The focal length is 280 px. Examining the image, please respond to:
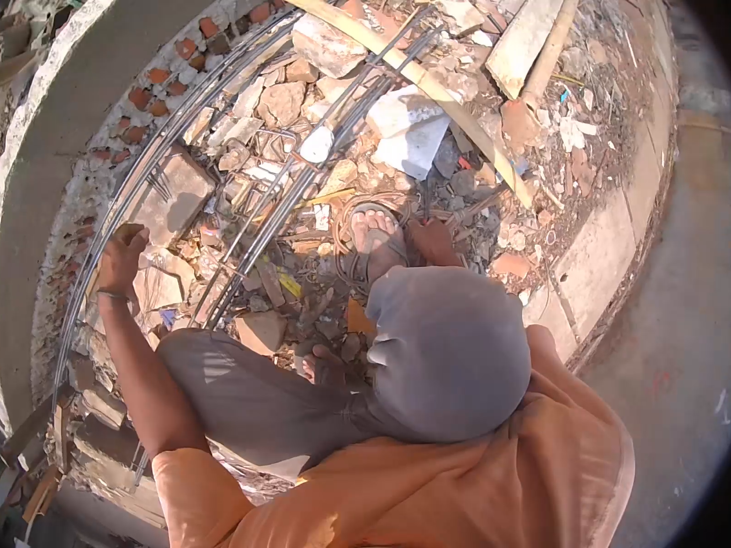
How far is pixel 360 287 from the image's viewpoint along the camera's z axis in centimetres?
63.6

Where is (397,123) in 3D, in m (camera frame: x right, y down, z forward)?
(0.059, -0.250, 0.418)

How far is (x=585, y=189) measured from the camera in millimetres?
696

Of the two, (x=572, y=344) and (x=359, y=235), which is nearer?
(x=359, y=235)

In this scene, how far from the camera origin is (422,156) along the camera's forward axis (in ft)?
1.56

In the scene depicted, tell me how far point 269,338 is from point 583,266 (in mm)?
1061

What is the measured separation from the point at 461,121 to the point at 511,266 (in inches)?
18.63

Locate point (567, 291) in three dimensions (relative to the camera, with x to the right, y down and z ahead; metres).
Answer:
(0.731, 0.067, 0.816)

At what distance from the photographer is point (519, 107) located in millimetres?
507

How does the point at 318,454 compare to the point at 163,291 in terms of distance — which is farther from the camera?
the point at 163,291

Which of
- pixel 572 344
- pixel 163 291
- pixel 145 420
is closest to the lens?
pixel 145 420

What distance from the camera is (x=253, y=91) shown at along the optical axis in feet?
1.45

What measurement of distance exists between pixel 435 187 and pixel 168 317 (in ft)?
2.35

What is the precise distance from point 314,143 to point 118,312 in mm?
367

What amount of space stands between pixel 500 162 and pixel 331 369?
58.7 centimetres

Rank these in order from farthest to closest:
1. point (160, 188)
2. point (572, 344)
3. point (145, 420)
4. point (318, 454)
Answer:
point (572, 344) → point (160, 188) → point (318, 454) → point (145, 420)

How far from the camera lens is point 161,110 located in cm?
38.3

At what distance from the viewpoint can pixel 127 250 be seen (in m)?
0.30

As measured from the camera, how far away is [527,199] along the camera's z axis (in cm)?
50.0

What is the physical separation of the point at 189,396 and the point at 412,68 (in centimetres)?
61.3

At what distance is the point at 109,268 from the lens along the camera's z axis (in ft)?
0.85

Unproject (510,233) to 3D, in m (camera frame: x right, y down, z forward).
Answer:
(0.404, -0.107, 0.696)
